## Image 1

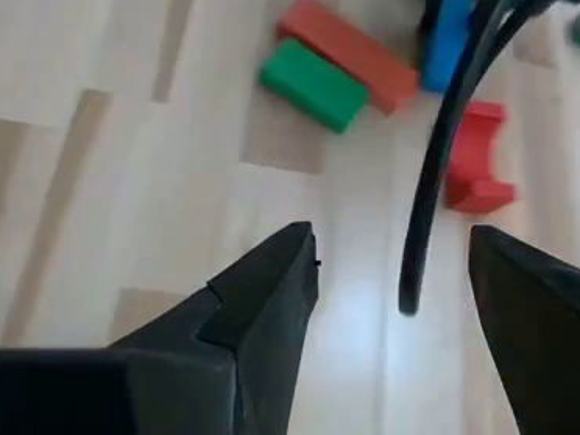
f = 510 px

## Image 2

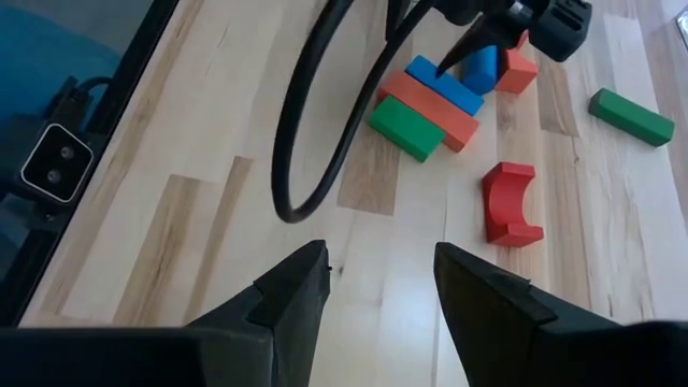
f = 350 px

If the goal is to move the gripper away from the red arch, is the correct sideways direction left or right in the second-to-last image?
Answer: Left.
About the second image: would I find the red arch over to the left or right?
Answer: Right.
